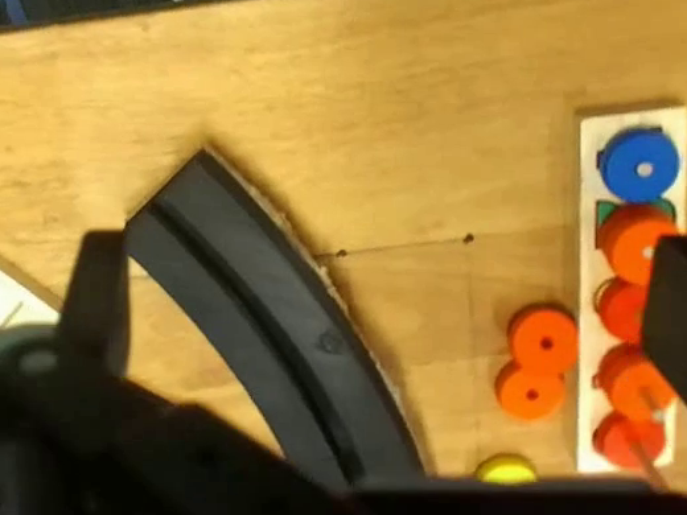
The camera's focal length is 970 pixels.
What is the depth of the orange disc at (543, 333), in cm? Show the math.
True size: about 3.8 cm
Opposite edges: (543, 305), (543, 373)
Size in the image = 373 - 305 = 68 px
Depth = focal length * true size / size in the image = 970 * 3.8 / 68 = 54.2 cm
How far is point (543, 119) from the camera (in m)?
0.497
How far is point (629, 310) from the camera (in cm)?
51.2
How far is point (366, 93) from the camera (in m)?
0.494
